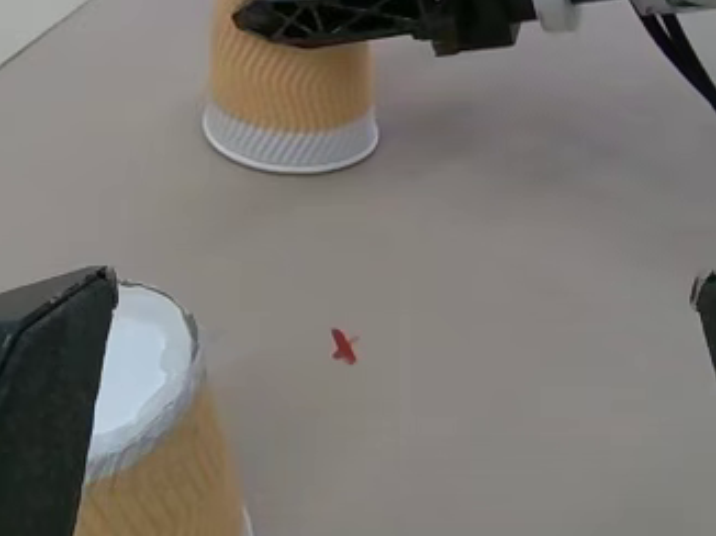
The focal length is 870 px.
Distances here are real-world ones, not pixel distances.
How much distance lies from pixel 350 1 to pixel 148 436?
0.176 meters

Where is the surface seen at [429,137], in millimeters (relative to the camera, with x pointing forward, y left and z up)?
(370, -30, 56)

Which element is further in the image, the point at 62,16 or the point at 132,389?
the point at 62,16

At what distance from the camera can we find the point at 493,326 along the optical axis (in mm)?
293

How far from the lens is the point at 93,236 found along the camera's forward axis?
1.034 ft

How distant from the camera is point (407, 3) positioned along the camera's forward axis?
281 mm

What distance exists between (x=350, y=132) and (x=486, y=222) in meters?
0.064

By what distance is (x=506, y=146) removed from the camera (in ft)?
1.207

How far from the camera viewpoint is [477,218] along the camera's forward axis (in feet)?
1.097

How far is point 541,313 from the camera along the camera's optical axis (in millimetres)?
299

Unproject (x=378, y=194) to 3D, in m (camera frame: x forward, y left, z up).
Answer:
(0.342, -0.008, 0.029)

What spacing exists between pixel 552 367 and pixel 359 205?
100 millimetres

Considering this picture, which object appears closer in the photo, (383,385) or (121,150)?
(383,385)

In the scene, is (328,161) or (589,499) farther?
(328,161)

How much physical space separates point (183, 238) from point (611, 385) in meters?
0.157

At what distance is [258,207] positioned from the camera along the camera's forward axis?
1.090ft

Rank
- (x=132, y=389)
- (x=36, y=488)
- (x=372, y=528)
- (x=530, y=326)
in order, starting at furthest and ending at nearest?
(x=530, y=326), (x=372, y=528), (x=132, y=389), (x=36, y=488)

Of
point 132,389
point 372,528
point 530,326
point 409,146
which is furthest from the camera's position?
point 409,146

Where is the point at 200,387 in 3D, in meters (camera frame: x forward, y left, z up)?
(0.174, 0.031, -0.024)

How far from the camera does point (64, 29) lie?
1.395 ft

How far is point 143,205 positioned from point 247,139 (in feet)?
0.154

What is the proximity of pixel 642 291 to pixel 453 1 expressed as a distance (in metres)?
0.120

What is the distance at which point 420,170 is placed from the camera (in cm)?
35.5
